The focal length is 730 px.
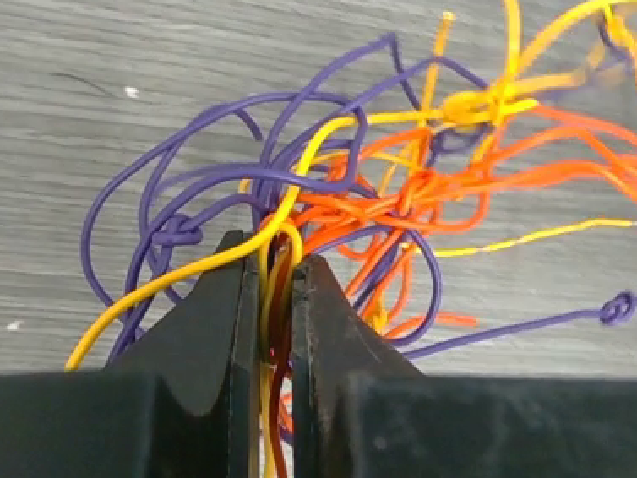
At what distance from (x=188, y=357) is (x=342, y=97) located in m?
0.147

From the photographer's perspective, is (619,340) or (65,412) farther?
(619,340)

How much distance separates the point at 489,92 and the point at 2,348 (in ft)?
0.542

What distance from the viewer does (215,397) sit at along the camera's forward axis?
0.076 metres

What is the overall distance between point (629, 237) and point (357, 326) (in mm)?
185

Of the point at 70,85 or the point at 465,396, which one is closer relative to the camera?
the point at 465,396

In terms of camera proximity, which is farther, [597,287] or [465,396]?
[597,287]

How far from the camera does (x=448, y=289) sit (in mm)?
235

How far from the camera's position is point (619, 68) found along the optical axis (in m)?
0.258

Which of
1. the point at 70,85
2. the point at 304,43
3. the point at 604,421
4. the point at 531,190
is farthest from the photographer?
the point at 531,190

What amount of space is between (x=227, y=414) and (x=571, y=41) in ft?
0.723

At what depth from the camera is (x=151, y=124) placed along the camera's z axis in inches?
8.26

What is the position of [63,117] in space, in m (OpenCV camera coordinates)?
(-0.072, -0.035, 0.203)

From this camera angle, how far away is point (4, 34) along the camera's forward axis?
0.651ft

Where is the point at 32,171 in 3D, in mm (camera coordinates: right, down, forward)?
(-80, -19, 200)

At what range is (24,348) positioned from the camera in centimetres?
19.8

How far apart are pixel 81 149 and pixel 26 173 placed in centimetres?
1.6

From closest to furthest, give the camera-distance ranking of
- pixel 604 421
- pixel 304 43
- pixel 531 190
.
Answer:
pixel 604 421
pixel 304 43
pixel 531 190

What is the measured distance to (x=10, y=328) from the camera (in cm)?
19.7

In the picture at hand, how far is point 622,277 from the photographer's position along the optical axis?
0.255 metres

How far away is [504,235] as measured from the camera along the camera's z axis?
0.242m

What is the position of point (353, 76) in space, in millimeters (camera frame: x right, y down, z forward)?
(11, -52, 229)

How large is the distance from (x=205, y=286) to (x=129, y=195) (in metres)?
0.098
